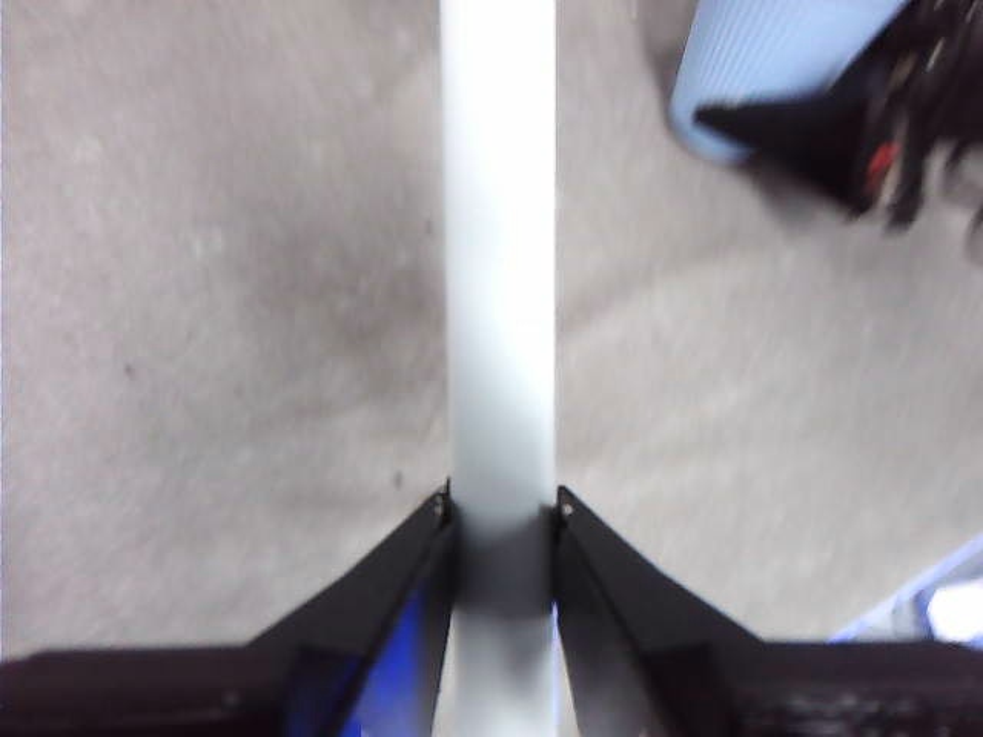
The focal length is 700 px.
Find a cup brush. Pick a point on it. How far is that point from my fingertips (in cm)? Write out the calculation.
Where the fingertips would meet: pixel (502, 510), depth ≈ 13.3 cm
Cup brush: pixel (499, 231), depth ≈ 11.1 cm
Ahead = object depth - fingertip depth = 11.1 - 13.3 = -2.2 cm
Right of the fingertips ≈ 0.0 cm
Down from the fingertips ≈ -4.9 cm
Straight-line distance = sqrt(ahead^2 + right^2 + down^2) = sqrt((-2.2)^2 + 0.0^2 + (-4.9)^2) = 5.4 cm
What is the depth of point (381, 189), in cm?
33.5
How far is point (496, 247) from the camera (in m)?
0.111
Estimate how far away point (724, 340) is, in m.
0.331
